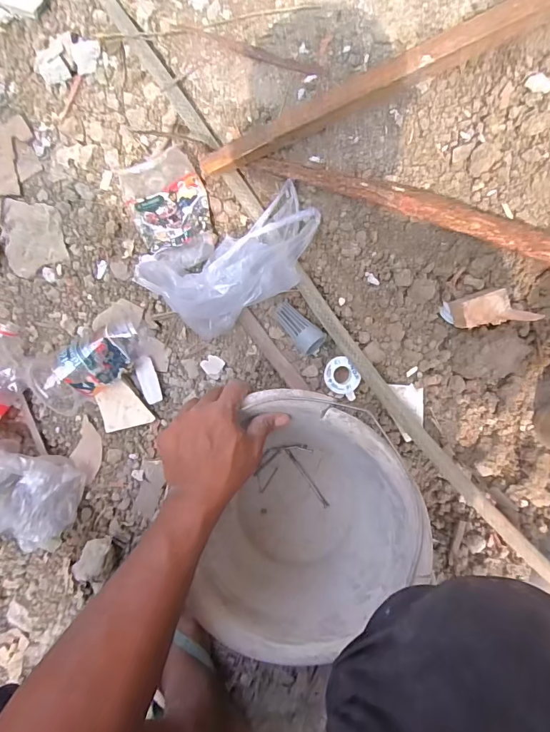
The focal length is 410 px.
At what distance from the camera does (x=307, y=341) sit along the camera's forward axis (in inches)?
21.64

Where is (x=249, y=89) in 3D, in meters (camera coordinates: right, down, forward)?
(-0.033, -0.356, 0.526)

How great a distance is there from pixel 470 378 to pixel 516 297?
123 mm

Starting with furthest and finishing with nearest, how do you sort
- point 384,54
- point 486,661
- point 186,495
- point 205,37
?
point 205,37 → point 384,54 → point 186,495 → point 486,661

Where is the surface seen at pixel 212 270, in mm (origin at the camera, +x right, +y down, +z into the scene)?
(-74, -113, 483)

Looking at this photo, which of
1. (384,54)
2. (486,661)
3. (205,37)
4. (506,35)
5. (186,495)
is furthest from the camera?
(205,37)

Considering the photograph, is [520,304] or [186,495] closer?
[186,495]

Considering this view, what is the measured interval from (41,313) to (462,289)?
600 mm

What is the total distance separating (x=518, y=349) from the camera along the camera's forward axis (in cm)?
54.5

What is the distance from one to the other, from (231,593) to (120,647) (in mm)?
160

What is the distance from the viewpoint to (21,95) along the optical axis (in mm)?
578

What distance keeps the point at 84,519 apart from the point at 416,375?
545 millimetres

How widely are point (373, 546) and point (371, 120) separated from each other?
51.0 cm

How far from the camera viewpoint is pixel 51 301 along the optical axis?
60.3 cm

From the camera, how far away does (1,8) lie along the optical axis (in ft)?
1.823

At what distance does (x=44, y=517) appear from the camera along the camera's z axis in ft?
1.948

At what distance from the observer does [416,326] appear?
1.830 ft

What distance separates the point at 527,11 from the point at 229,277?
390 mm

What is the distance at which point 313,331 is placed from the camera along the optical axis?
0.550 meters

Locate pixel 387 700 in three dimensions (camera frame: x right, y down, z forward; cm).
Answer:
(4.8, 14.2, 17.4)

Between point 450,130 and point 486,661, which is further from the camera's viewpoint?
point 450,130

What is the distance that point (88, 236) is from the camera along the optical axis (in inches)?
23.19

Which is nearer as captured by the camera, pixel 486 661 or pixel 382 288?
pixel 486 661
